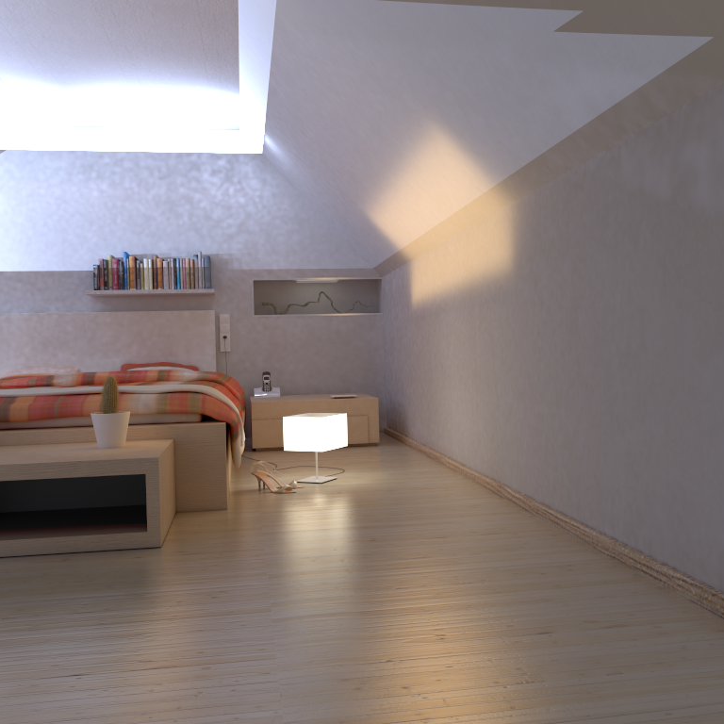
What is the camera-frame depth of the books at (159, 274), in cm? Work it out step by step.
Opposite edges: (155, 254), (156, 289)
Real size across the view: about 26.1 cm
Size in pixels = sqrt((156 - 155)^2 + (289 - 254)^2) = 35 px
Focal length: about 840 px
Distance from the camera = focal length * real size / size in pixels = 840 * 26.1 / 35 = 626.4 cm
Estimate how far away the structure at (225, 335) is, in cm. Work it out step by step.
Opposite edges: (224, 313), (224, 352)
Real size across the view: about 30.0 cm
Size in pixels = 352 - 313 = 39 px
Distance from the camera = focal length * real size / size in pixels = 840 * 30.0 / 39 = 646.2 cm
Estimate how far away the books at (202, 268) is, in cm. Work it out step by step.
Opposite edges: (199, 252), (201, 288)
Real size across the view: about 27.3 cm
Size in pixels = sqrt((201 - 199)^2 + (288 - 252)^2) = 36 px
Distance from the camera = focal length * real size / size in pixels = 840 * 27.3 / 36 = 637.0 cm
